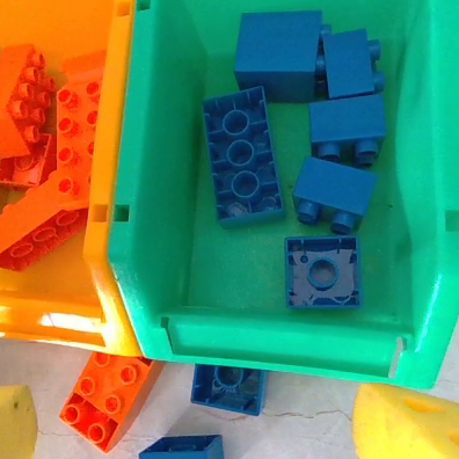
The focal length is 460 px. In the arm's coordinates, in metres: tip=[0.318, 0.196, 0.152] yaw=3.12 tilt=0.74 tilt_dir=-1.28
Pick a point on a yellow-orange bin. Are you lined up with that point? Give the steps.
Yellow-orange bin: pixel (64, 6)
Going straight down, the gripper lands at: (264, 374)
Offset right in the image ≈ -0.086 m
Offset up in the image ≈ 0.179 m
Image right, in the arm's axes = (cos(yaw), sin(yaw)) = (cos(3.12), sin(3.12)) = (-1.000, 0.022)
Image up, in the arm's axes = (-sin(yaw), cos(yaw)) = (-0.022, -1.000)
Move = offset right · image right + offset up · image up = -0.086 · (-1.000, 0.022) + 0.179 · (-0.022, -1.000) = (0.082, -0.181) m
Goal = tip + move = (0.318, 0.196) + (0.082, -0.181) = (0.400, 0.015) m
Length of the move = √(0.082² + (-0.181)²) = 0.199 m
Lined up (within 0.02 m)? 0.199 ≥ 0.02, so no
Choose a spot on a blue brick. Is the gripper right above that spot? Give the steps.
Blue brick: pixel (235, 118)
Going straight down, the gripper lands at: (264, 374)
Offset right in the image ≈ -0.008 m
Offset up in the image ≈ 0.122 m
Image right, in the arm's axes = (cos(yaw), sin(yaw)) = (cos(3.12), sin(3.12)) = (-1.000, 0.022)
Image up, in the arm's axes = (-sin(yaw), cos(yaw)) = (-0.022, -1.000)
Move = offset right · image right + offset up · image up = -0.008 · (-1.000, 0.022) + 0.122 · (-0.022, -1.000) = (0.005, -0.122) m
Goal = tip + move = (0.318, 0.196) + (0.005, -0.122) = (0.323, 0.074) m
Length of the move = √(0.005² + (-0.122)²) = 0.122 m
Lined up (within 0.02 m)? 0.122 ≥ 0.02, so no
